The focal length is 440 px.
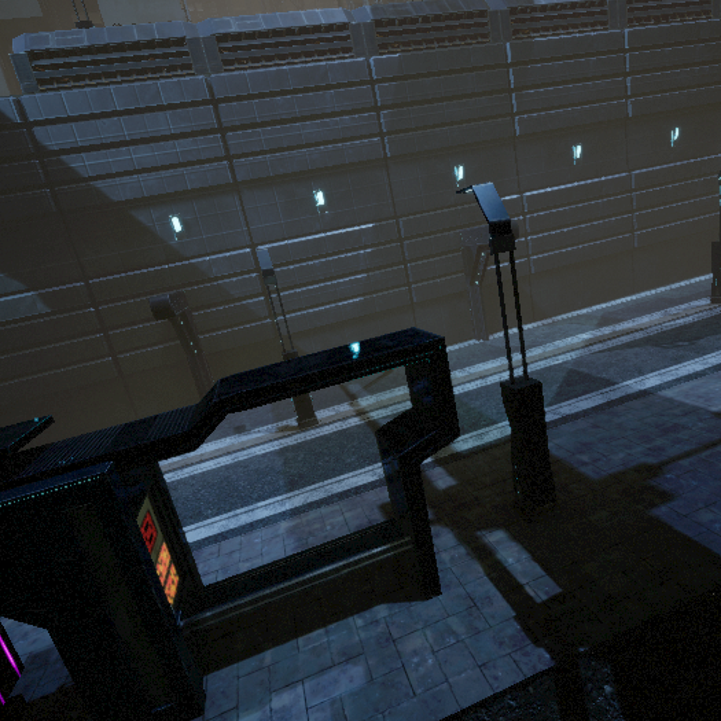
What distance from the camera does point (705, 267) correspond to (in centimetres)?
2303

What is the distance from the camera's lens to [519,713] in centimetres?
491

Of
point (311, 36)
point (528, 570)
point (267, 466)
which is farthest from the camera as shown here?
point (311, 36)

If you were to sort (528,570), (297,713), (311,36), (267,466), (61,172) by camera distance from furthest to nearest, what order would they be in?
(311,36) > (61,172) > (267,466) > (528,570) > (297,713)

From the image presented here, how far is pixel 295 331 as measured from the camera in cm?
1818

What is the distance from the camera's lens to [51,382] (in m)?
16.4

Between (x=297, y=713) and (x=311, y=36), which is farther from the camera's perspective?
(x=311, y=36)

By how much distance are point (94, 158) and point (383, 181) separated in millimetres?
10417

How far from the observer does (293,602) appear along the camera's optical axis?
6.98m

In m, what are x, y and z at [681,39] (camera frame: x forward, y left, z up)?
(19.92, -14.88, 14.86)

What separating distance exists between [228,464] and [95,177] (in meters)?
11.1

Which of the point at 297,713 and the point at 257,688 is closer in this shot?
the point at 297,713

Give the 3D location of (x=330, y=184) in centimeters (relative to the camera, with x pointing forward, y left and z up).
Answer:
(1761, 118, 699)

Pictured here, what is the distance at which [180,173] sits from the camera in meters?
16.1

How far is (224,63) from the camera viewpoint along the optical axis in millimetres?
16379

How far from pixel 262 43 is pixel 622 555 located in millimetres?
19133

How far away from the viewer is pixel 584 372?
531 inches

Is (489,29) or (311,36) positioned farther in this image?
(489,29)

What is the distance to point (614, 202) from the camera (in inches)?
815

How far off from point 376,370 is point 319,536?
4.51 meters

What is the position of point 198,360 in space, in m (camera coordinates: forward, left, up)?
(16.96, 6.15, -0.01)

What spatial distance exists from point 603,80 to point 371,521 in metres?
21.9

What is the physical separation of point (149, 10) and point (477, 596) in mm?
34783
